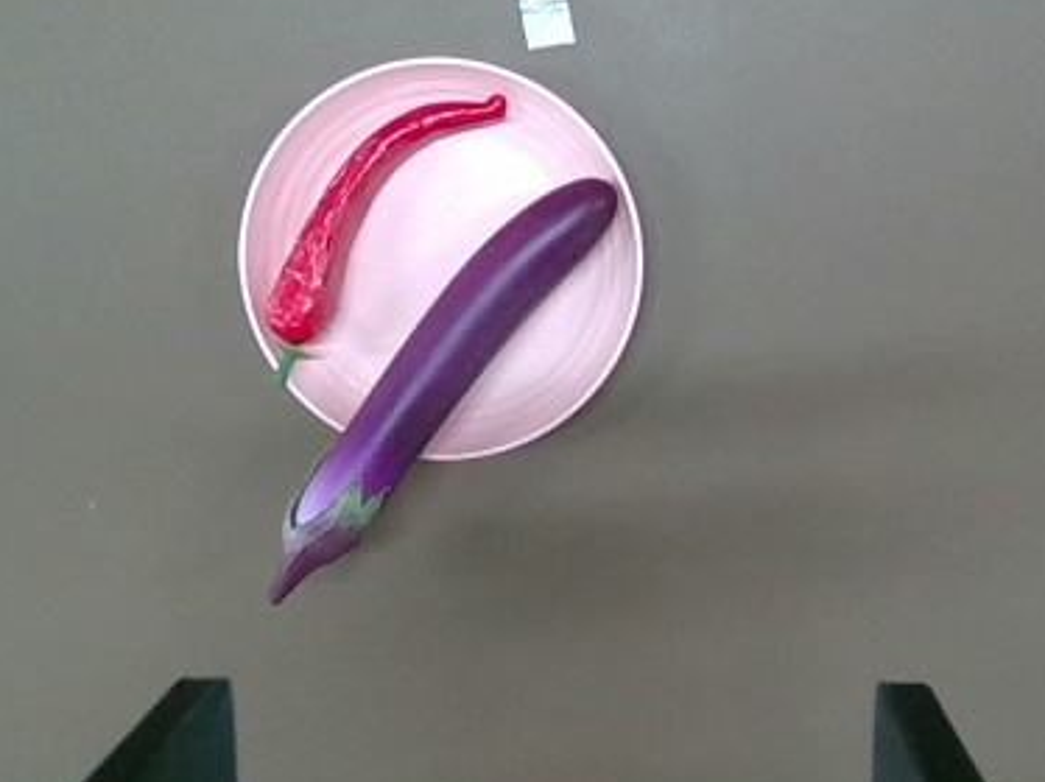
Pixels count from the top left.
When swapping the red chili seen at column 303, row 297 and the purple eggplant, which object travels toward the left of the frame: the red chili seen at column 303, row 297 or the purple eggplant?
the purple eggplant
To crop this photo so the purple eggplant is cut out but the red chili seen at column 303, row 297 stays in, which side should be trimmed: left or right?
right
